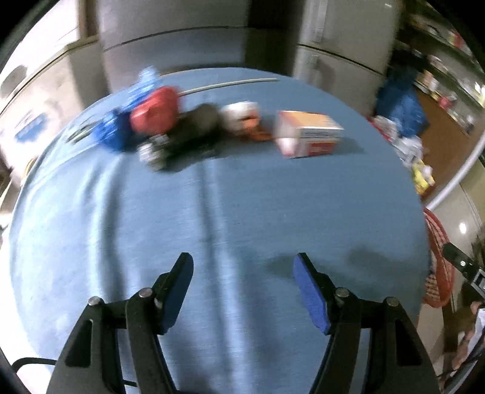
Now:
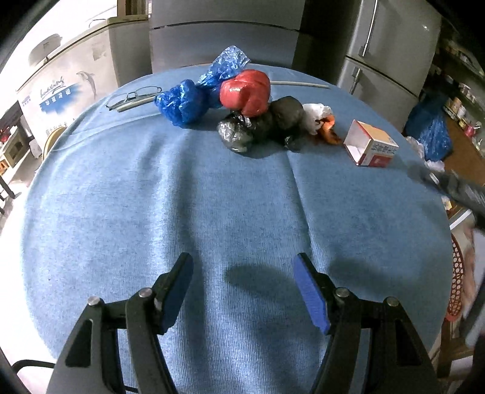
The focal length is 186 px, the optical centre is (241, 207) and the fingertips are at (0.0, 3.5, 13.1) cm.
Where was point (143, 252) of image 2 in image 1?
[85, 270]
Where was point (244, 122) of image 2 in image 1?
[158, 140]
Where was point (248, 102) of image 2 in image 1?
[152, 122]
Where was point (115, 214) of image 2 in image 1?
[67, 240]
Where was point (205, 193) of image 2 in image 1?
[127, 214]
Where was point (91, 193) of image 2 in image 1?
[52, 225]
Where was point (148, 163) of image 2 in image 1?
[89, 193]
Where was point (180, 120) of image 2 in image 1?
[113, 147]
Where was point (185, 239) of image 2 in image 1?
[110, 257]
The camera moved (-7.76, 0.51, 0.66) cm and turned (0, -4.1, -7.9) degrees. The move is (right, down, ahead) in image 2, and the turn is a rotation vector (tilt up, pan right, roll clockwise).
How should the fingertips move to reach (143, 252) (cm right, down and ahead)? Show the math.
Match in image 1: (85, 270)
Lens distortion: too large to triangulate
Estimated depth ~ 14.0 cm
Right of the camera ~ -8.4 cm
Down from the camera ~ 3.8 cm
Offset = (right, down, depth) - fingertips = (-8.4, 3.8, 14.0) - (0.0, 3.5, 13.1) = (-8.4, 0.3, 0.9) cm
Would closing now pinch that exact spot? no
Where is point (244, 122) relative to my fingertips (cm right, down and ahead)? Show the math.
Match in image 1: (158, 140)
Lens distortion: too large to triangulate
Estimated depth ~ 20.0 cm
Right of the camera ~ 0.3 cm
Down from the camera ~ -9.8 cm
Offset = (right, down, depth) - fingertips = (0.3, -9.8, 20.0) - (0.0, 3.5, 13.1) = (0.3, -13.3, 6.9) cm
Would closing now pinch that exact spot? no
